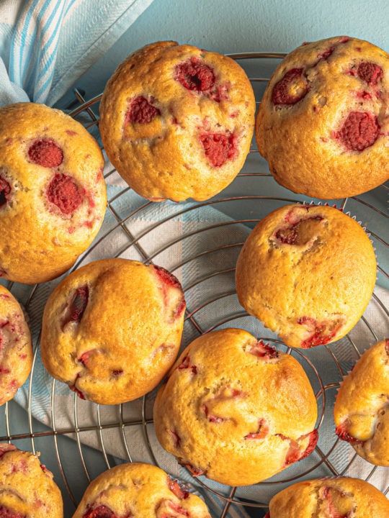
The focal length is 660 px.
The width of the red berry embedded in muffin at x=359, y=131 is 0.019 meters.
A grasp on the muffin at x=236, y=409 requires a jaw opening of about 0.074 meters.
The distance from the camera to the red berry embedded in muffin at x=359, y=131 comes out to 0.290 meters.
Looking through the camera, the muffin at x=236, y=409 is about 0.293 meters away.
